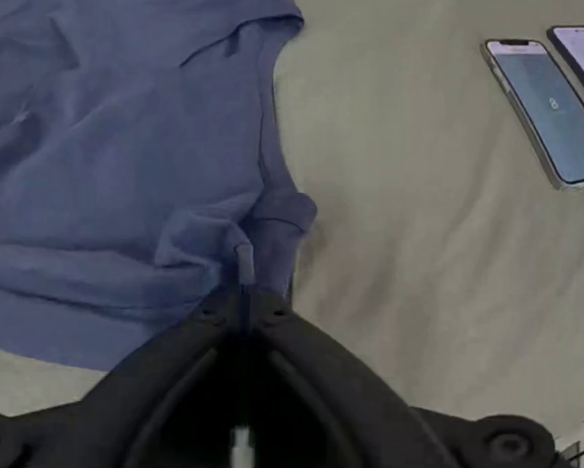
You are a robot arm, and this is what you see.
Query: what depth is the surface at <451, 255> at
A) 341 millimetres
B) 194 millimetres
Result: B) 194 millimetres
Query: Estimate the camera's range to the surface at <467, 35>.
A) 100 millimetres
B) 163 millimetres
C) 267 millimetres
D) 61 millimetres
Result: C) 267 millimetres
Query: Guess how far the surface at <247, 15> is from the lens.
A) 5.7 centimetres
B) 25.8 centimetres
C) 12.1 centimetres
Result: B) 25.8 centimetres
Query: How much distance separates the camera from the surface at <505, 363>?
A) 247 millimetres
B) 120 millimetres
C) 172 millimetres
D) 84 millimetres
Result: C) 172 millimetres
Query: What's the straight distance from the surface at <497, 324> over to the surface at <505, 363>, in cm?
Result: 2.1 centimetres
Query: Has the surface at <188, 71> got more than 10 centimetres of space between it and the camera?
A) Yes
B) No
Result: A) Yes
